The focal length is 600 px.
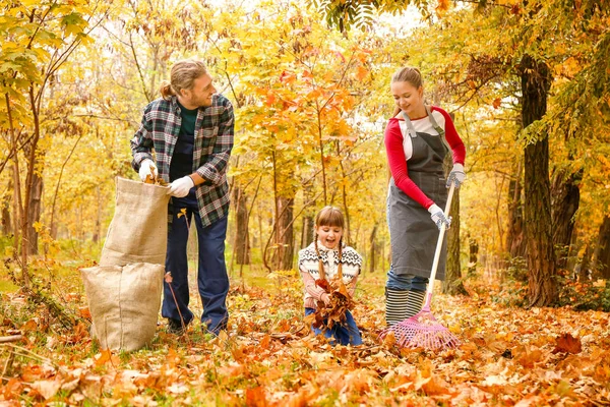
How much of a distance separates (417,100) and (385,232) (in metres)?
28.4

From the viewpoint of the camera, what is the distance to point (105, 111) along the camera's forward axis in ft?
39.1

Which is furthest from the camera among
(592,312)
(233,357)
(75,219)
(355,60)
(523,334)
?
(75,219)

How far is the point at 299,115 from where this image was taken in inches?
266

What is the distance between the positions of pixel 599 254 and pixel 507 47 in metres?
6.85

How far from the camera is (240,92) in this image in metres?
8.57

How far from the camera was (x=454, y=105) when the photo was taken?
389 inches

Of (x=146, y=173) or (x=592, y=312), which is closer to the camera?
(x=146, y=173)

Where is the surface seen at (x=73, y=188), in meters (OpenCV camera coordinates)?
(-6.28, -0.40, 16.41)

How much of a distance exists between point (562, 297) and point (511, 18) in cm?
399

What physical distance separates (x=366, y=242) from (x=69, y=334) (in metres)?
36.0

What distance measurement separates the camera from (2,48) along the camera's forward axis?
13.2ft

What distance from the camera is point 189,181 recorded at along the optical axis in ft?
12.6

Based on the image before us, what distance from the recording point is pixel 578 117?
4.40m

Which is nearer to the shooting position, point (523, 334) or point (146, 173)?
point (146, 173)

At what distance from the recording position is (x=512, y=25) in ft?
18.4

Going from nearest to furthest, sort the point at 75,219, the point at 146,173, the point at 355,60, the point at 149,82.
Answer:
the point at 146,173, the point at 355,60, the point at 149,82, the point at 75,219

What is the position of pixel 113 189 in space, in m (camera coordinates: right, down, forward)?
(-6.01, -0.43, 18.94)

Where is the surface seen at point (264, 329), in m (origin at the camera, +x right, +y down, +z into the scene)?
(-0.31, 0.96, 4.62)

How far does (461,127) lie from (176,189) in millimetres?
9469

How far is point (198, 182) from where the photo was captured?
3.95 metres

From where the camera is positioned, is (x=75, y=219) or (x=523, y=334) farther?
(x=75, y=219)

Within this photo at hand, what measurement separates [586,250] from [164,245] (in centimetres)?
1342
